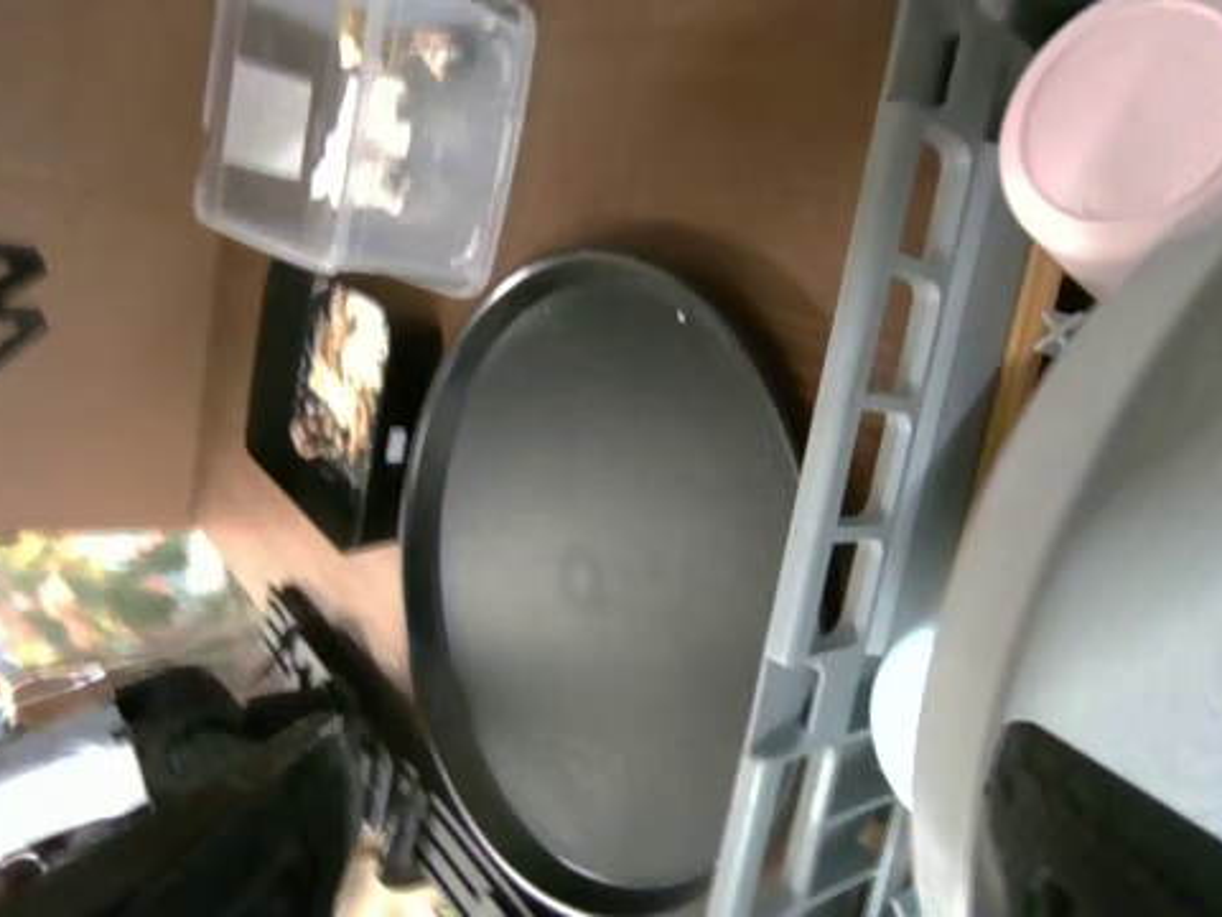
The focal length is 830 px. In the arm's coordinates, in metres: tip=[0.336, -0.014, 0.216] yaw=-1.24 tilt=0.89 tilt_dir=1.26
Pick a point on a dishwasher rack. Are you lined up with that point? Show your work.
Dishwasher rack: at (813, 864)
Where the gripper would land, going straight down: (1182, 598)
Error right in the image ≈ -0.096 m
Error up in the image ≈ -0.091 m
Image right, in the arm's axes = (cos(yaw), sin(yaw)) = (cos(-1.24), sin(-1.24)) = (0.325, -0.946)
Image up, in the arm's axes = (-sin(yaw), cos(yaw)) = (0.946, 0.325)
Move = error right × image right + error up × image up = -0.096 × (0.325, -0.946) + (-0.091) × (0.946, 0.325) = (-0.117, 0.061) m
Goal = tip + move = (0.336, -0.014) + (-0.117, 0.061) = (0.219, 0.047) m
Distance to move = √((-0.117)² + 0.061²) = 0.132 m
Lined up (within 0.02 m)? 0.132 ≥ 0.02, so no
